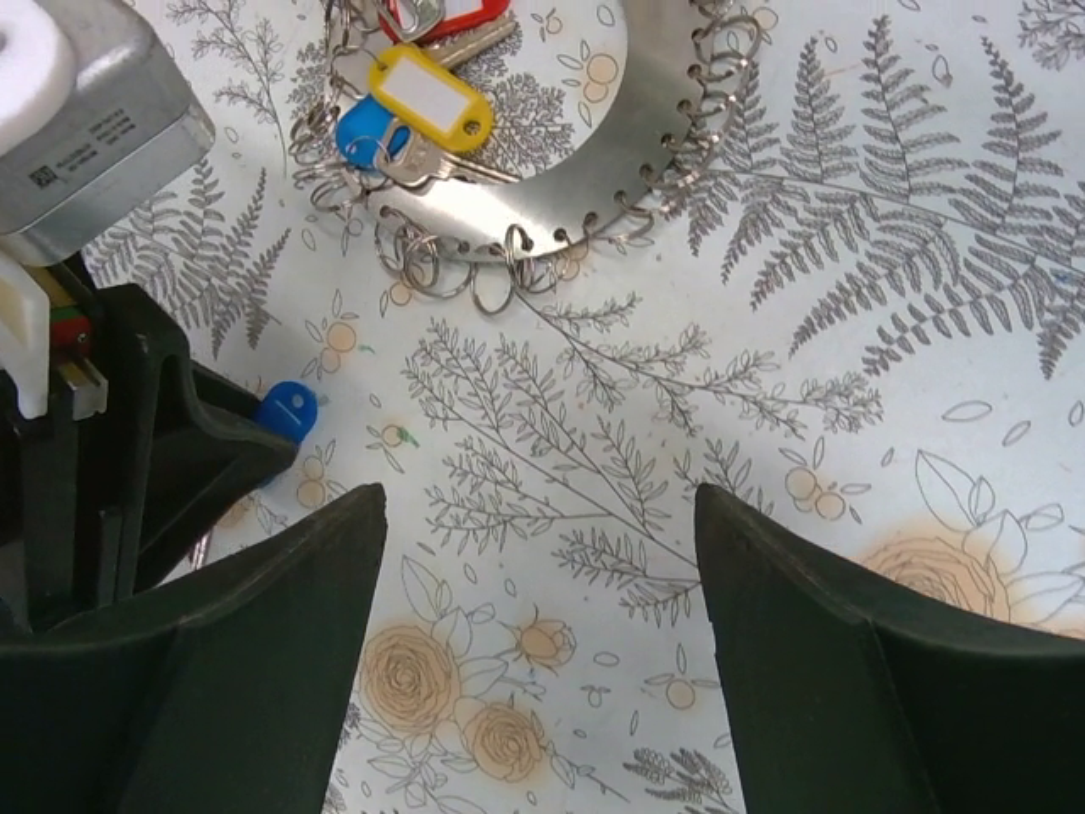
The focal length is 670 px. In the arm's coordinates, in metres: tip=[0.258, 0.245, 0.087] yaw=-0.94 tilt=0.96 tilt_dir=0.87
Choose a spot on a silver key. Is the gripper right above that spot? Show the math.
Silver key: at (450, 55)
Where the gripper would land: (609, 482)
Error right in the picture ~ -0.054 m
Error up in the picture ~ 0.150 m
Picture right, in the arm's axes = (cos(yaw), sin(yaw)) = (cos(-0.94), sin(-0.94)) = (0.590, -0.808)
Picture up, in the arm's axes = (-sin(yaw), cos(yaw)) = (0.808, 0.590)
Move = error right * picture right + error up * picture up = -0.054 * (0.590, -0.808) + 0.150 * (0.808, 0.590) = (0.089, 0.132) m
Target = tip + move = (0.258, 0.245) + (0.089, 0.132) = (0.347, 0.377) m
Distance to move = sqrt(0.089**2 + 0.132**2) = 0.159 m
Lined up (within 0.02 m)? 0.159 >= 0.02, so no
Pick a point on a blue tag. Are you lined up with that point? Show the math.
Blue tag: at (289, 411)
Where the gripper would land: (609, 482)
Error right in the picture ~ -0.121 m
Error up in the picture ~ 0.024 m
Picture right, in the arm's axes = (cos(yaw), sin(yaw)) = (cos(-0.94), sin(-0.94)) = (0.590, -0.808)
Picture up, in the arm's axes = (-sin(yaw), cos(yaw)) = (0.808, 0.590)
Move = error right * picture right + error up * picture up = -0.121 * (0.590, -0.808) + 0.024 * (0.808, 0.590) = (-0.052, 0.112) m
Target = tip + move = (0.258, 0.245) + (-0.052, 0.112) = (0.206, 0.357) m
Distance to move = sqrt((-0.052)**2 + 0.112**2) = 0.123 m
Lined up (within 0.02 m)? 0.123 >= 0.02, so no
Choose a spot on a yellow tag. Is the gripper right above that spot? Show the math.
Yellow tag: at (412, 85)
Where the gripper would land: (609, 482)
Error right in the picture ~ -0.064 m
Error up in the picture ~ 0.136 m
Picture right, in the arm's axes = (cos(yaw), sin(yaw)) = (cos(-0.94), sin(-0.94)) = (0.590, -0.808)
Picture up, in the arm's axes = (-sin(yaw), cos(yaw)) = (0.808, 0.590)
Move = error right * picture right + error up * picture up = -0.064 * (0.590, -0.808) + 0.136 * (0.808, 0.590) = (0.072, 0.132) m
Target = tip + move = (0.258, 0.245) + (0.072, 0.132) = (0.330, 0.377) m
Distance to move = sqrt(0.072**2 + 0.132**2) = 0.150 m
Lined up (within 0.02 m)? 0.150 >= 0.02, so no
